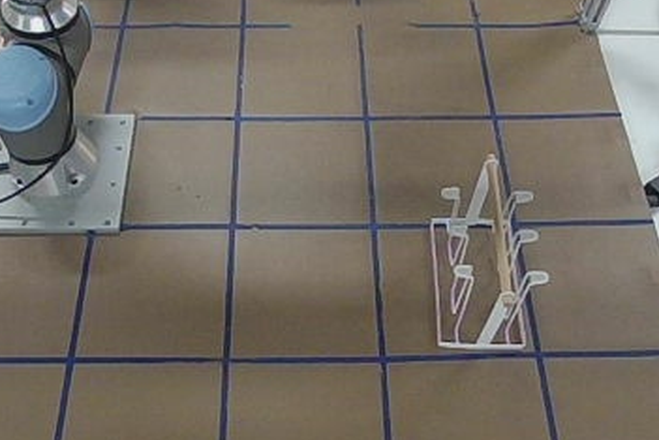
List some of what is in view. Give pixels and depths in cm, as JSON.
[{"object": "white wire cup rack", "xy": [479, 292], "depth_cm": 111.7}]
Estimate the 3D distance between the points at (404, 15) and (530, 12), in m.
0.263
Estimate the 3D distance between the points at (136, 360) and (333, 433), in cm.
32.1
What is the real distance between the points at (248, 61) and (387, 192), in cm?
40.8
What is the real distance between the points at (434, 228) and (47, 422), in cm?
68.4
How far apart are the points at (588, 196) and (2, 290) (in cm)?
100.2
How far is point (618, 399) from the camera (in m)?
1.028
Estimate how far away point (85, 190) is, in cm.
120.0
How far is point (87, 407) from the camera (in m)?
1.030
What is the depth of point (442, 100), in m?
1.318
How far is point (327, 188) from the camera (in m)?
1.223
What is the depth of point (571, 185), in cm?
122.1
